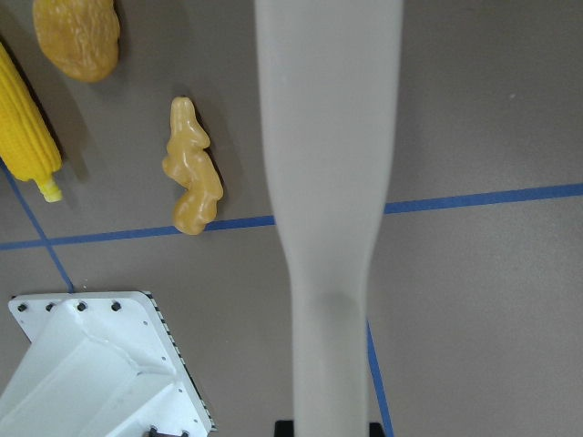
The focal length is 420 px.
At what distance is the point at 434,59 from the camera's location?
0.986ft

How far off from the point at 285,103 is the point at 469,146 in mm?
245

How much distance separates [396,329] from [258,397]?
232 mm

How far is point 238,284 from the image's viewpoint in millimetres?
467

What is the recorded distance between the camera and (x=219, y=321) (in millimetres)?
507

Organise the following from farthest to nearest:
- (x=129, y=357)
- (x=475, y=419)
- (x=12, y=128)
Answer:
1. (x=129, y=357)
2. (x=475, y=419)
3. (x=12, y=128)

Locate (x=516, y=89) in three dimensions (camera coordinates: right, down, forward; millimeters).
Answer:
(156, -89, 294)

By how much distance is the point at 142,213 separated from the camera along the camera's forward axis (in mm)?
463

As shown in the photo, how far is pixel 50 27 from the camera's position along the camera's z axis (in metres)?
0.330

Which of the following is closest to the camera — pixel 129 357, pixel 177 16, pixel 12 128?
pixel 177 16

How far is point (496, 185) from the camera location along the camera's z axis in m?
0.328

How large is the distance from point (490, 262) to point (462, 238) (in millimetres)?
32

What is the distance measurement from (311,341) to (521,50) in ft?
0.862

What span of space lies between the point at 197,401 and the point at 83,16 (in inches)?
19.41

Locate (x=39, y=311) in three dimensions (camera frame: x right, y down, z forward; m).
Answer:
(-0.357, 0.134, 0.593)

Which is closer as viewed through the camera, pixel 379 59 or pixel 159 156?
pixel 379 59

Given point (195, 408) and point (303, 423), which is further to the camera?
point (195, 408)

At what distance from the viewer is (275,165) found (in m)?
0.125

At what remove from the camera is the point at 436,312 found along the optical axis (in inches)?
15.78

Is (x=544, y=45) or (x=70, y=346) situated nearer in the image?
(x=544, y=45)

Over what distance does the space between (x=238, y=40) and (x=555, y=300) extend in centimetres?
34.3

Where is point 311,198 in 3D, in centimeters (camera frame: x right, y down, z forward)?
(0.5, -0.5, 12.2)

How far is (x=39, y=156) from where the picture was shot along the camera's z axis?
426mm
